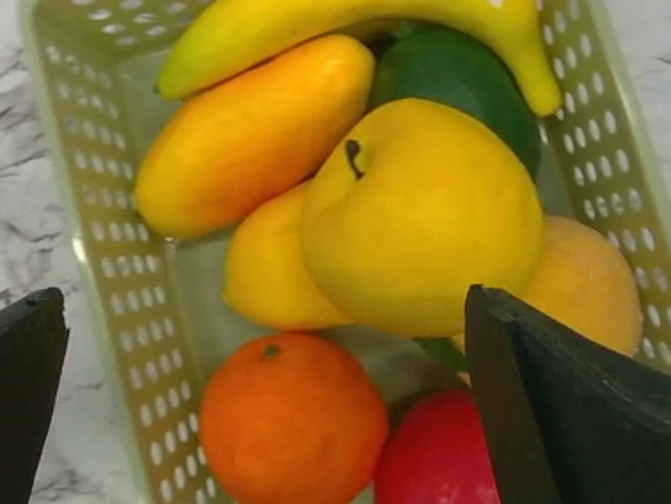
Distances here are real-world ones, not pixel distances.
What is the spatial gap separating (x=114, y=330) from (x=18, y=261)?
4.58 inches

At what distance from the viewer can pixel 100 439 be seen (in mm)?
341

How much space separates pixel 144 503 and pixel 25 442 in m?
0.140

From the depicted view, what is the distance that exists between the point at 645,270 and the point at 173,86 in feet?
0.653

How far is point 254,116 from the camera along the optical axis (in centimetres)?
27.4

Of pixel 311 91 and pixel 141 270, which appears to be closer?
pixel 311 91

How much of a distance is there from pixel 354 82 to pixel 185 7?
8.7cm

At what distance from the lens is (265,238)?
10.94 inches

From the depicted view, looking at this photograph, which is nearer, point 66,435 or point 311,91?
point 311,91

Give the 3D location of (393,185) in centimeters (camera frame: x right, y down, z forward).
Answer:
(1.6, -1.9, 20.2)

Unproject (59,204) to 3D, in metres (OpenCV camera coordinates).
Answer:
(-0.139, -0.024, 0.341)

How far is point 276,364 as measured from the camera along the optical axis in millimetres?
272

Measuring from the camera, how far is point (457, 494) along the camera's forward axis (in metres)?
0.258

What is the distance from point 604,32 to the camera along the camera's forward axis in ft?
0.798

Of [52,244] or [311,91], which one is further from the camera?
[52,244]

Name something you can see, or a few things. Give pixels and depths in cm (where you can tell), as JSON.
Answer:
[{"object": "orange ball", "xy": [295, 426], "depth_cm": 25.7}, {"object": "pale green mesh basket", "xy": [103, 141]}, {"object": "red apple", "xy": [449, 488], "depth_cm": 25.9}]

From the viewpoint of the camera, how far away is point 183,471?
0.935 ft

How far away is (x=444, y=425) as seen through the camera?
272mm
